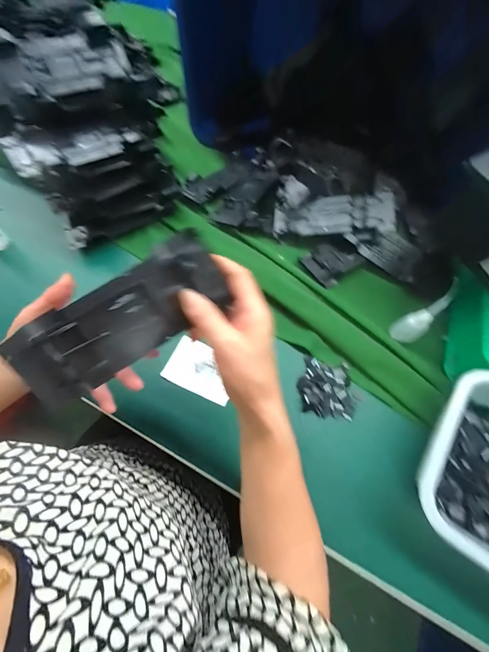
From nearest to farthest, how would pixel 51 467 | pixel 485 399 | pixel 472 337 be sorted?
pixel 51 467
pixel 485 399
pixel 472 337

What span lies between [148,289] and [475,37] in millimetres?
653

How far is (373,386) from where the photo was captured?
35.4 cm

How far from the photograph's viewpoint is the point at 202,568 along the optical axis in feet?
0.911

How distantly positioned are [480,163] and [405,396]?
29.2cm

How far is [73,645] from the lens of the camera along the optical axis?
0.419 ft

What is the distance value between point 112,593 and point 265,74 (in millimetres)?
829

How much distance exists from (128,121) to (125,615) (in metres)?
0.625

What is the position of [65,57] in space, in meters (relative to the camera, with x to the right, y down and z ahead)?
(-0.269, -0.403, 0.378)

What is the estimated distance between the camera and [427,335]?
0.401 m

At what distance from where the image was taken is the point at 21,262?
47.7 centimetres

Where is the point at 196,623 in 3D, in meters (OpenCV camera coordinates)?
(-0.034, 0.209, 0.177)

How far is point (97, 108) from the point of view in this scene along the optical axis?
40.6 cm

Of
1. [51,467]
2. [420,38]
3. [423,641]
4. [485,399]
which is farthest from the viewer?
[423,641]

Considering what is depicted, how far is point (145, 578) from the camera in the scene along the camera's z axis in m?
0.179

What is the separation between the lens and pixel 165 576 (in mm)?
187

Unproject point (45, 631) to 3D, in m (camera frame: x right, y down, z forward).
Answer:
(-0.107, 0.163, 0.135)

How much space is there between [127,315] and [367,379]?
1.049ft

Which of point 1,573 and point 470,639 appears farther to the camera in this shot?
point 470,639

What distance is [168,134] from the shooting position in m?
0.629

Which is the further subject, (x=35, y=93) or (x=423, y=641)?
(x=423, y=641)

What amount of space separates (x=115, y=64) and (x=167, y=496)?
63.9 centimetres

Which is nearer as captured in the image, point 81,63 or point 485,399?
point 485,399
